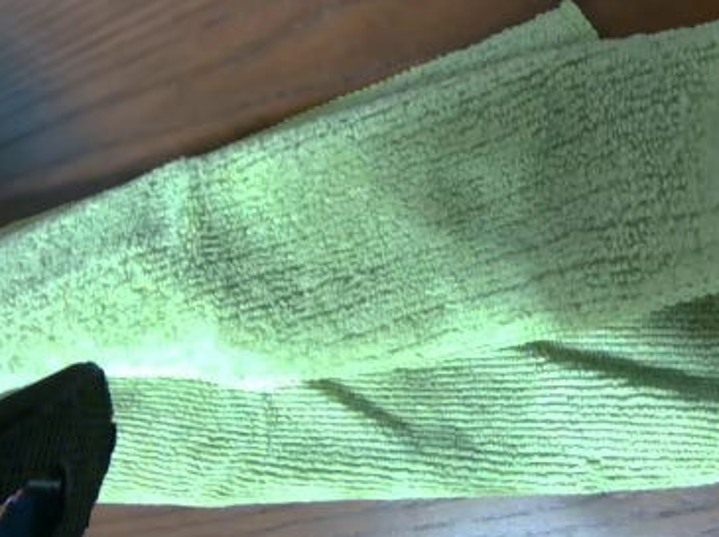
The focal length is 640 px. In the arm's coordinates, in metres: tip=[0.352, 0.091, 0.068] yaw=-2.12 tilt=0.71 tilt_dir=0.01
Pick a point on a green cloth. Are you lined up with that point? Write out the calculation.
Green cloth: pixel (408, 301)
Going straight down, the gripper lands at: (528, 374)
Gap right in the image ≈ -0.023 m
Gap up in the image ≈ 0.017 m
Image right, in the arm's axes = (cos(yaw), sin(yaw)) = (cos(-2.12), sin(-2.12)) = (-0.522, -0.853)
Image up, in the arm's axes = (-sin(yaw), cos(yaw)) = (0.853, -0.522)
Move = gap right × image right + gap up × image up = -0.023 × (-0.522, -0.853) + 0.017 × (0.853, -0.522) = (0.027, 0.011) m
Target = tip + move = (0.352, 0.091) + (0.027, 0.011) = (0.379, 0.102) m
Distance to move = √(0.027² + 0.011²) = 0.029 m
Lined up (within 0.02 m)? 0.029 ≥ 0.02, so no
